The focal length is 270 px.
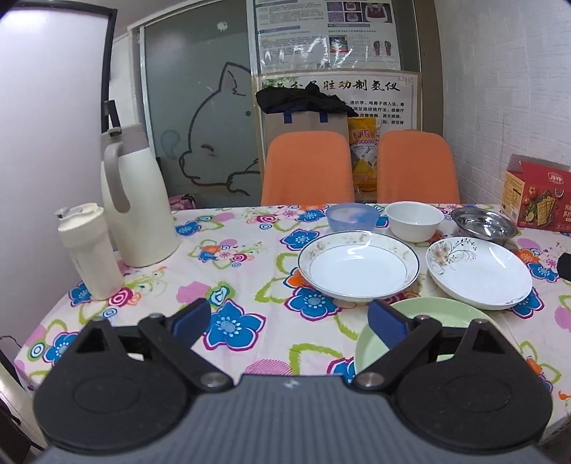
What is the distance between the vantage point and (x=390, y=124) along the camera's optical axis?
1.346 metres

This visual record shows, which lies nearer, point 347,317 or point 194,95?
point 347,317

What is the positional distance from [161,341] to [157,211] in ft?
1.375

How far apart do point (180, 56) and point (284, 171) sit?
114.7 centimetres

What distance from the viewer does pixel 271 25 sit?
3.754ft

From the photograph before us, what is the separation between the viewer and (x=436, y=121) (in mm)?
1287

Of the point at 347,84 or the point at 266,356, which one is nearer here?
the point at 266,356

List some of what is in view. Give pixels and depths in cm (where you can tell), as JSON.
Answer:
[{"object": "green plate", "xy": [445, 314], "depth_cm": 28.1}, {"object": "rimmed plate", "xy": [358, 263], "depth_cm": 40.8}, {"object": "white bowl", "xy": [414, 221]}, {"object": "table", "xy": [249, 232], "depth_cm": 53.8}, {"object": "jug", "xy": [137, 200], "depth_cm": 39.2}, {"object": "blue bowl", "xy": [351, 216]}]

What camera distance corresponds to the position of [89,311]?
320 mm

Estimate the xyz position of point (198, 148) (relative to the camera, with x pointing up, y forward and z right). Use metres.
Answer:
(0.572, 1.569, -0.622)

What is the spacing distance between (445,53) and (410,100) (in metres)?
0.381

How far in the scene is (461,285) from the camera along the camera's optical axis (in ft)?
1.064

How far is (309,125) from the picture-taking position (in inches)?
48.36

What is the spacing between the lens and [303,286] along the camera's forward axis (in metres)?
0.372

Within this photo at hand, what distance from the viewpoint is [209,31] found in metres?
1.197

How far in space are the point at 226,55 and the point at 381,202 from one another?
4.049ft

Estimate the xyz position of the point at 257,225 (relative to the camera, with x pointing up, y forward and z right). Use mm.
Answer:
(24, 570, -80)

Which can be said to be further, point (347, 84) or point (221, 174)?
point (221, 174)
